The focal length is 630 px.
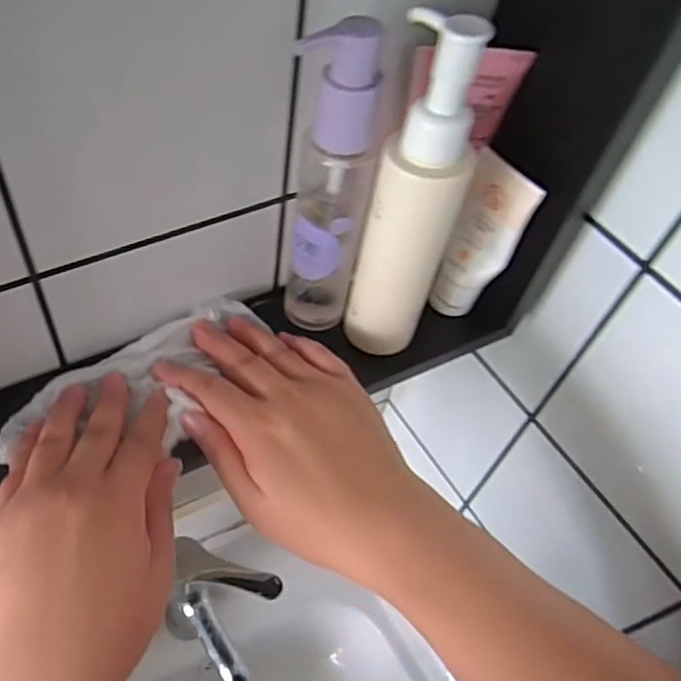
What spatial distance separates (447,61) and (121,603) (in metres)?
0.271

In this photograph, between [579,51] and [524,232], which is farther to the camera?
[524,232]

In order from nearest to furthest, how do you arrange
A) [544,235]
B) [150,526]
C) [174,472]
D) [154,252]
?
[150,526] → [174,472] → [544,235] → [154,252]

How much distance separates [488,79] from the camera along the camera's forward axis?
1.198 ft

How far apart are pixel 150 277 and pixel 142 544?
225mm

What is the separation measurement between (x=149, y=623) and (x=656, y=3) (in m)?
0.343

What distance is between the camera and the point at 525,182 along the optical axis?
0.368 metres

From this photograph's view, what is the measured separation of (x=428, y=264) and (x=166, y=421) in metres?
0.168

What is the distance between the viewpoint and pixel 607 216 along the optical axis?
0.390 metres

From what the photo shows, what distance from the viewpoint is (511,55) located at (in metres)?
0.359

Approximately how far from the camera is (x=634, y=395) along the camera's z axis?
1.358 feet

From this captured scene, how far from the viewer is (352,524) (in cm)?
30.2

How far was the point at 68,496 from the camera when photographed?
27.0 cm

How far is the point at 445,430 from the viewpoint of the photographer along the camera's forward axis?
0.604 m

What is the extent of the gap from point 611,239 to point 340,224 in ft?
0.504

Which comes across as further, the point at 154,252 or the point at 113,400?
the point at 154,252

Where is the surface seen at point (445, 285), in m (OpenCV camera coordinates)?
(0.062, -0.032, 0.425)

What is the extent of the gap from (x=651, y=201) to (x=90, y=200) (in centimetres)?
29.1

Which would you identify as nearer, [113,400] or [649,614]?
[113,400]

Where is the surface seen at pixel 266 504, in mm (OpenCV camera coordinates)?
(-38, 83, 308)

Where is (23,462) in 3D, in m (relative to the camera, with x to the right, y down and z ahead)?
(-0.167, 0.064, 0.302)

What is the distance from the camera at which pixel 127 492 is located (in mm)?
289

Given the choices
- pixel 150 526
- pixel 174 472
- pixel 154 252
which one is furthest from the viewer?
pixel 154 252
